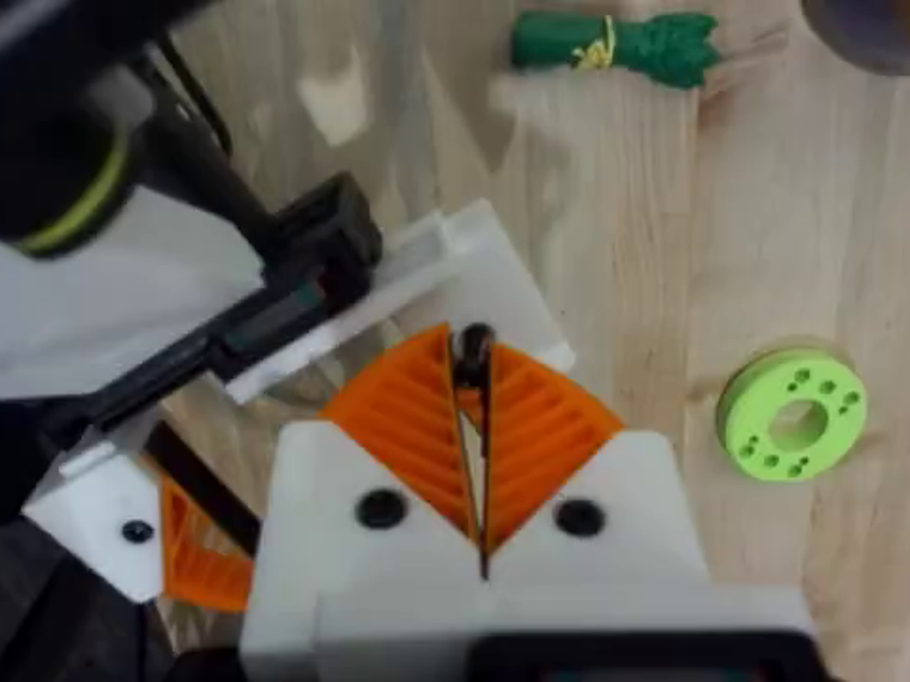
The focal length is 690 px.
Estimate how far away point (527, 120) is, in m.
0.355
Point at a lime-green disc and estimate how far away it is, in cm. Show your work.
Pixel: (783, 448)
Endpoints: (717, 415), (865, 415)
Size in the image = 865 - 717 = 148 px
Actual size ≈ 9.0 cm
Depth = focal length × actual size / size in the image = 690 × 9.0 / 148 = 42.0 cm
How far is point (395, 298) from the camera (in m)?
0.183
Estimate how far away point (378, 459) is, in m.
0.157
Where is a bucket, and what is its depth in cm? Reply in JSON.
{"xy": [884, 35], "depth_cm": 30.6}
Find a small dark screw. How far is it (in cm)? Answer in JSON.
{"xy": [382, 502], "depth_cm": 13.9}
